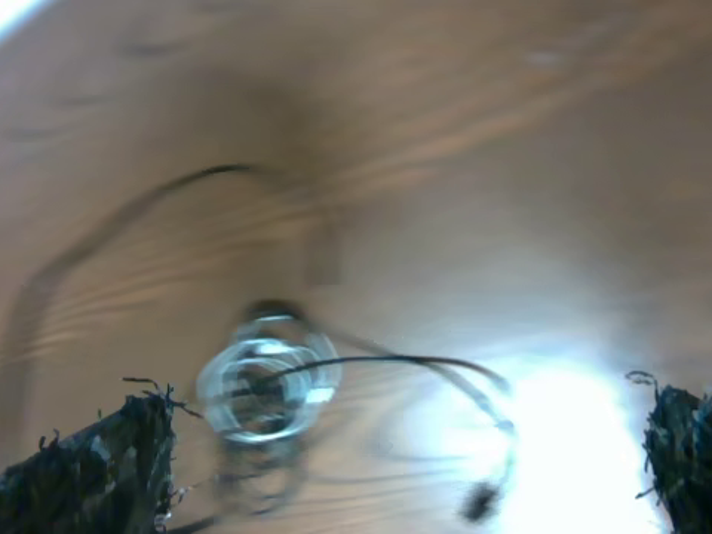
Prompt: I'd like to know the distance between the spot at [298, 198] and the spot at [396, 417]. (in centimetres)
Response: 23.1

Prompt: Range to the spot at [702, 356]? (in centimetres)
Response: 36.1

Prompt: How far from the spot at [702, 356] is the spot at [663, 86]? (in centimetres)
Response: 21.6

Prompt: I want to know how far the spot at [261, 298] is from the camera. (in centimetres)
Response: 49.7

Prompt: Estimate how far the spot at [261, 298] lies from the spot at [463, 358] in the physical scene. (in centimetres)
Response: 20.9

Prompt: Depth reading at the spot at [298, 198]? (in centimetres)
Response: 46.9

